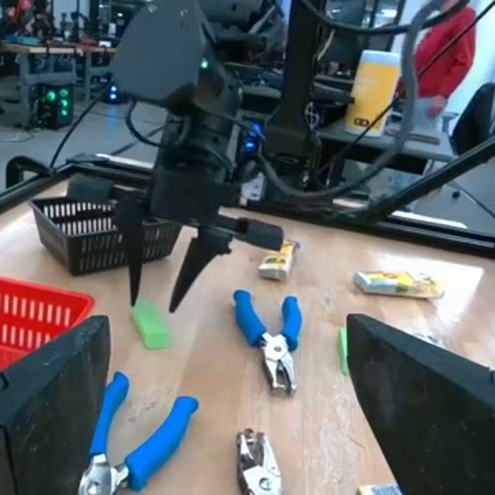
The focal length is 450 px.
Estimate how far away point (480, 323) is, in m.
0.49
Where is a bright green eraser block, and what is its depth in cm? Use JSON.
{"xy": [146, 314], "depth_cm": 40.9}
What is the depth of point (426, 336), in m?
0.45
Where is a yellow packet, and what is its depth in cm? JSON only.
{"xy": [406, 283], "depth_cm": 51.9}
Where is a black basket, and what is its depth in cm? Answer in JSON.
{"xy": [94, 255], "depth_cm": 46.5}
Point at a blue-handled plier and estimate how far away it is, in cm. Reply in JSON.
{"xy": [278, 344], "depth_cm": 37.7}
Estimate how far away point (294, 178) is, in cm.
71.7
